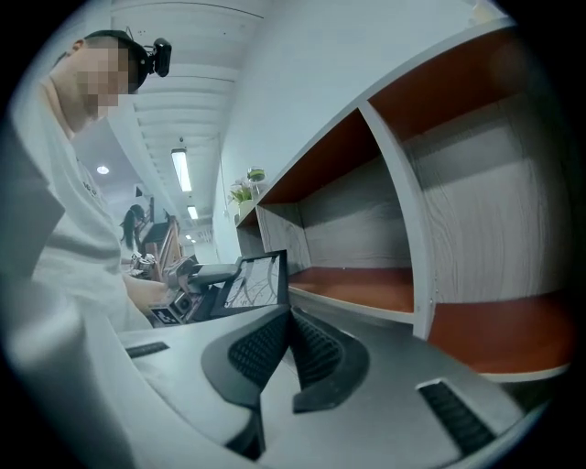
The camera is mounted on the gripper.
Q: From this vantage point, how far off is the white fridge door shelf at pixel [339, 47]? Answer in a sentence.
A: I don't see the white fridge door shelf anywhere in the frame.
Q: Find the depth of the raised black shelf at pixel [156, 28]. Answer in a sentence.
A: I can't tell, because I don't see any raised black shelf.
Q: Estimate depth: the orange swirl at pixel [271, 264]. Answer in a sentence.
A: No orange swirl in view, so I can't say.
